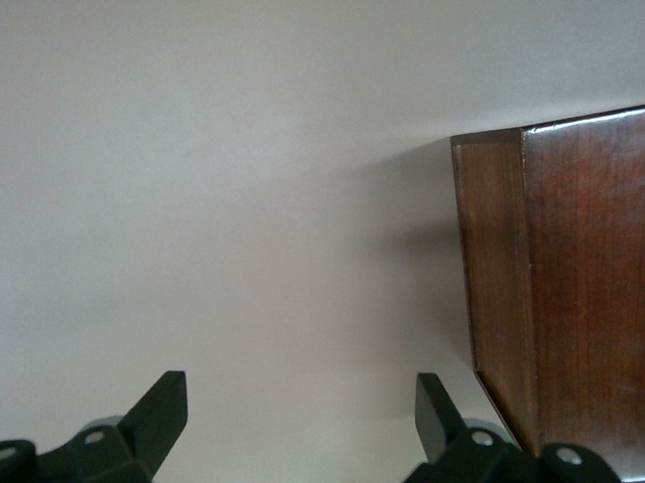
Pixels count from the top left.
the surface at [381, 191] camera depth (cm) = 52.6
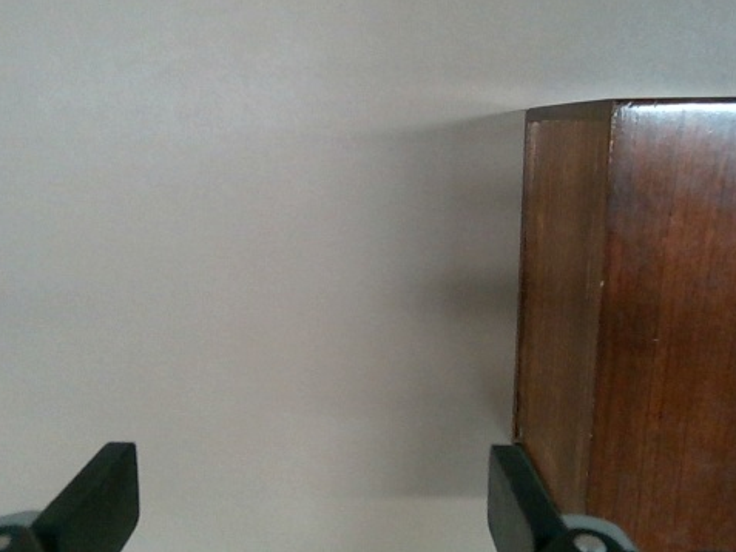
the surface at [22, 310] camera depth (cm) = 61.4
